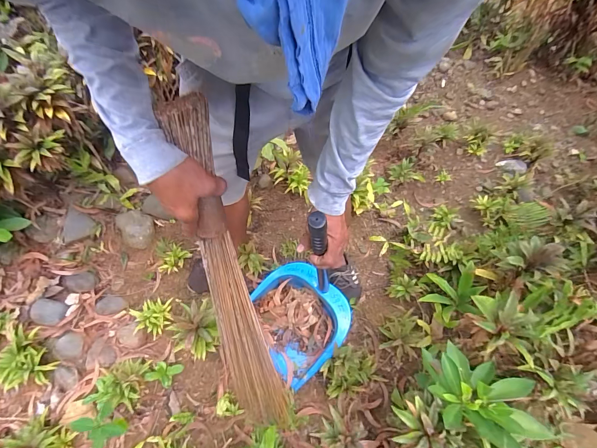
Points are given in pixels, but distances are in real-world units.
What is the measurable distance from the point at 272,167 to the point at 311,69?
117.1 centimetres

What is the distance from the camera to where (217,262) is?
520mm

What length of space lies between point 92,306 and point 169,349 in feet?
1.012

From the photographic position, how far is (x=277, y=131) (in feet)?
1.957

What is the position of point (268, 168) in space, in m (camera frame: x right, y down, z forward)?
(-0.122, -0.229, 1.346)

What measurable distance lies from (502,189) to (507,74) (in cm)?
83.8

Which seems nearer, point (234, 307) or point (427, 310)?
point (234, 307)

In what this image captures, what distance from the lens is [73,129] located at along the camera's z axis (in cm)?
94.1

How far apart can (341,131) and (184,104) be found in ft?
0.710

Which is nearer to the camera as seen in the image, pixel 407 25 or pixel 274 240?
pixel 407 25

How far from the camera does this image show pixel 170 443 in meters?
0.833

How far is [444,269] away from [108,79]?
1.021 meters

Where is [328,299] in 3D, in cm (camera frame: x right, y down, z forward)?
(8.7, 21.8, 94.8)

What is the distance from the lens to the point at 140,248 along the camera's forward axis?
3.778ft

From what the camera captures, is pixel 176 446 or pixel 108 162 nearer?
pixel 176 446

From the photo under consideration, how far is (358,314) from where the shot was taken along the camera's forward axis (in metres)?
1.072

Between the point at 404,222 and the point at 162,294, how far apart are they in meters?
0.905

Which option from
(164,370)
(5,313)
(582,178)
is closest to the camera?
(164,370)

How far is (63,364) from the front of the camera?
94.8cm

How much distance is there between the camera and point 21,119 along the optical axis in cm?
81.1

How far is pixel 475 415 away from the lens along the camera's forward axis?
0.540 meters

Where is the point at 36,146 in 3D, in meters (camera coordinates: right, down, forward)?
(-0.680, -0.201, 0.847)

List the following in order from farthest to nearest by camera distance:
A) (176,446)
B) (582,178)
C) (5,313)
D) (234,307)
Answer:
(582,178)
(5,313)
(176,446)
(234,307)
